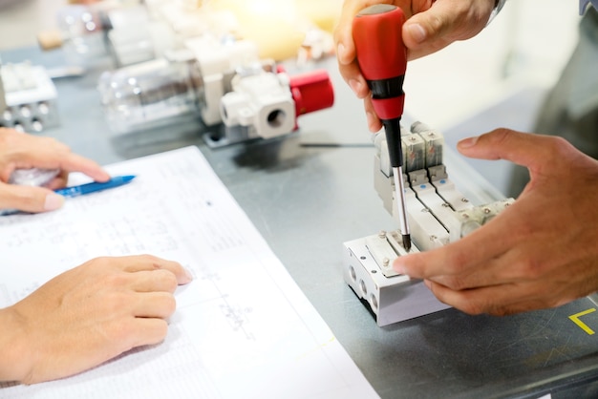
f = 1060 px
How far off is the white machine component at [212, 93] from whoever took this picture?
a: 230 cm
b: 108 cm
b
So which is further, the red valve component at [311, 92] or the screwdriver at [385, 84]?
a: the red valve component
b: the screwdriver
a
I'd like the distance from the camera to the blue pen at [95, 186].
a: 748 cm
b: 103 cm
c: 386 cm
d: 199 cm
b
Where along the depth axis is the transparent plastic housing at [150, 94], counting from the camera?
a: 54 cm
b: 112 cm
b
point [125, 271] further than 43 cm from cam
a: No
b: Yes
b
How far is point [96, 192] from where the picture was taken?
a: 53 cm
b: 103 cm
b
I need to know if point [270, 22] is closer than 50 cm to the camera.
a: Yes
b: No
b
